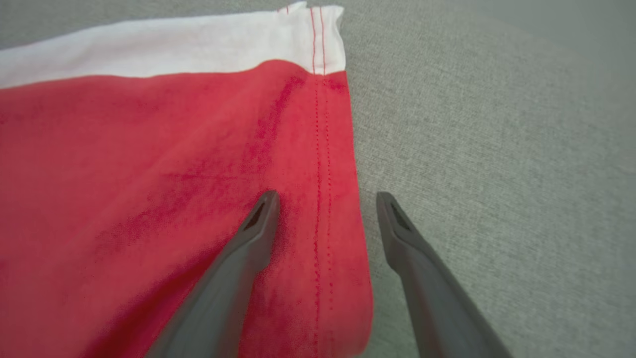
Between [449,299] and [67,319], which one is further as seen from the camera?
[67,319]

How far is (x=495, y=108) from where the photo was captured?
13.7 cm

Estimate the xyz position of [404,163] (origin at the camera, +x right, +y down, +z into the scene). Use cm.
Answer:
(4.3, -0.7, 12.0)

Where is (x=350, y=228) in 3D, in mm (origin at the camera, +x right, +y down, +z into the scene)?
(14, 22, 106)

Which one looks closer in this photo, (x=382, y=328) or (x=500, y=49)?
(x=382, y=328)

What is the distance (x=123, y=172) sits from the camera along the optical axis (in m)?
0.108

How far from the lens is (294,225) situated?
0.343ft

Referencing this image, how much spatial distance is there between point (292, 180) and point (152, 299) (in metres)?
0.071

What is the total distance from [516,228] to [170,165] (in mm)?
161

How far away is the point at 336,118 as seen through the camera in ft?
0.410

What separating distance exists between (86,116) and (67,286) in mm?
78

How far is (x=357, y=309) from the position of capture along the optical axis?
0.096 metres

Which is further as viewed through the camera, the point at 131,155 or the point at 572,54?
the point at 572,54

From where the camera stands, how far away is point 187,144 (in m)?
0.111

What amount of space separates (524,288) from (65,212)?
20.2 centimetres

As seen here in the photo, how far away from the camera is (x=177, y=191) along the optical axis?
0.105 metres

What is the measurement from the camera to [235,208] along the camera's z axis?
4.18 inches

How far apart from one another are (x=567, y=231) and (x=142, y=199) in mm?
196

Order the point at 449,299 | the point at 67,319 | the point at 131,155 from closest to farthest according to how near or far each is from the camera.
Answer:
1. the point at 449,299
2. the point at 67,319
3. the point at 131,155

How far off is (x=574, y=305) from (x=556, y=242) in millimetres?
28

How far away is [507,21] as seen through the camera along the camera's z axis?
0.574 feet

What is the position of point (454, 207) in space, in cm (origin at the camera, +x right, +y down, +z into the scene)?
(6.4, 1.4, 11.4)

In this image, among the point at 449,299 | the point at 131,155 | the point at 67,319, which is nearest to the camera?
the point at 449,299
